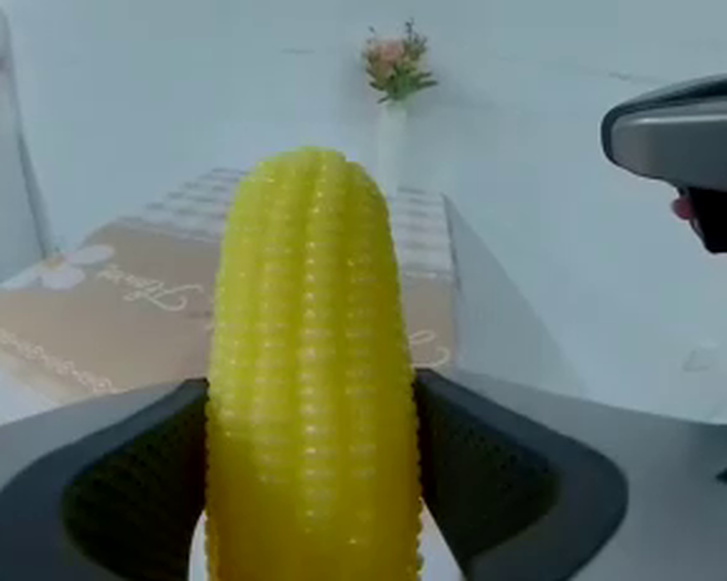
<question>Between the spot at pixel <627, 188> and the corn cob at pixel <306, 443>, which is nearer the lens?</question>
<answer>Should be the corn cob at pixel <306, 443>.</answer>
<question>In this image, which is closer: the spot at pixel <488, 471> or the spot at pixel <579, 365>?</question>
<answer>The spot at pixel <488, 471>, I think.</answer>
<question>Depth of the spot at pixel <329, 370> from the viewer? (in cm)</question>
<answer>I'd estimate 9.6cm.</answer>
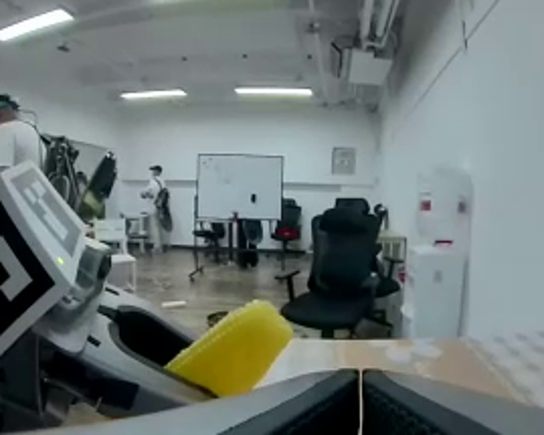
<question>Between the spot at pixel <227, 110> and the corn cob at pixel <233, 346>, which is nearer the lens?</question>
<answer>Should be the corn cob at pixel <233, 346>.</answer>
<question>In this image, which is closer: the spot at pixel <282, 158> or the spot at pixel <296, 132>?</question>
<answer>The spot at pixel <282, 158>, I think.</answer>
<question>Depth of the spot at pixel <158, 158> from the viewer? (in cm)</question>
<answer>I'd estimate 544.1cm.</answer>
